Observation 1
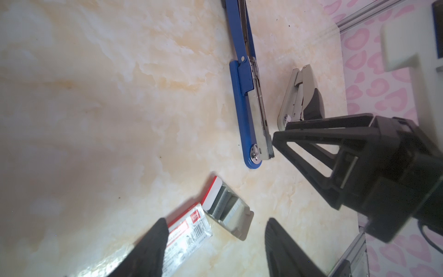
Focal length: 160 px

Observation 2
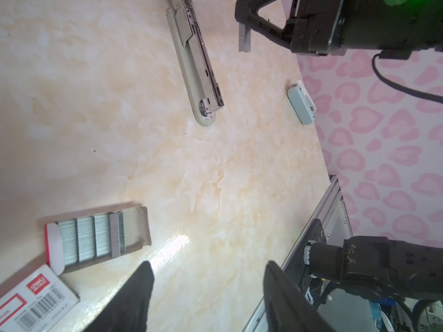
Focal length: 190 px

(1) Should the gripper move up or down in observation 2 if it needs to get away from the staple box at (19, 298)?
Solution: up
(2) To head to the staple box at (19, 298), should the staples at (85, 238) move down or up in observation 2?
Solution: down
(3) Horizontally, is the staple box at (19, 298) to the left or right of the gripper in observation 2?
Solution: left
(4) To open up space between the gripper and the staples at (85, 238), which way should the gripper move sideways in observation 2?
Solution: right
